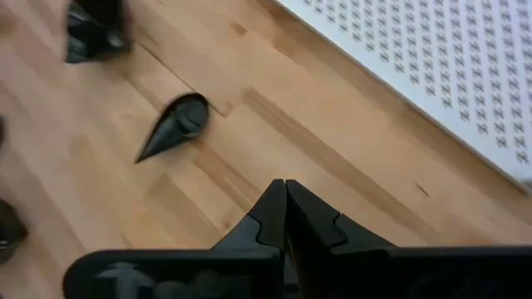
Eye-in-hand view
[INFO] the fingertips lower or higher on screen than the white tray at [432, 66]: lower
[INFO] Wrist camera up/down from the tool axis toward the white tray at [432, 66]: up
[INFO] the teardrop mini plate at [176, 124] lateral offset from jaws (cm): left: 10.0
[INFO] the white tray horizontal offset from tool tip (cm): right: 12.9
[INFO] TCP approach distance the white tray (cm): 13.8
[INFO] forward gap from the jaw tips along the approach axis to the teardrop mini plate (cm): 17.1
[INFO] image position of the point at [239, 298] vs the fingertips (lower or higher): lower
